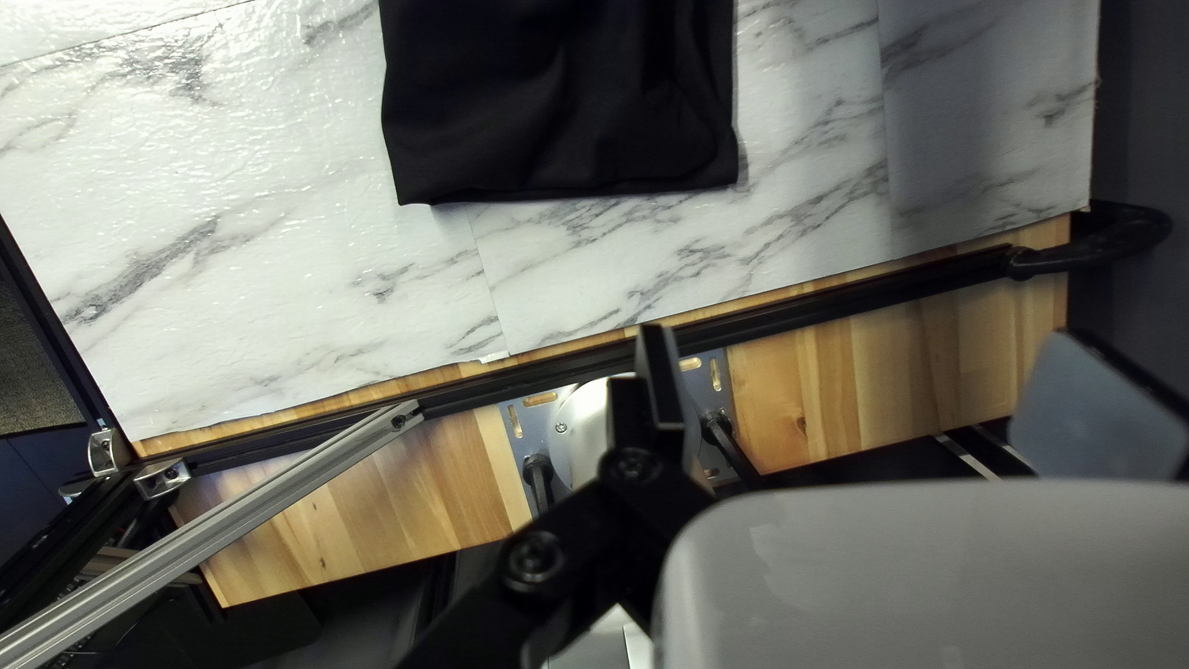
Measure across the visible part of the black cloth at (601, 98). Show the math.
Physical size ~ 23.6 cm
Edge pixels: (382, 102), (732, 96)
Size in the image = sqrt((732 - 382)**2 + (102 - 96)**2) = 350 px
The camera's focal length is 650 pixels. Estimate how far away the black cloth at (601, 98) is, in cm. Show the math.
Depth = focal length * physical size / size in the image = 650 * 23.6 / 350 = 43.8 cm
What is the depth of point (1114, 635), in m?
0.062
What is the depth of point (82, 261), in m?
0.459
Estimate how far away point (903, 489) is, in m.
0.080
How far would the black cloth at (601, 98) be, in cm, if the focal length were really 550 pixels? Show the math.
Depth = focal length * physical size / size in the image = 550 * 23.6 / 350 = 37.1 cm
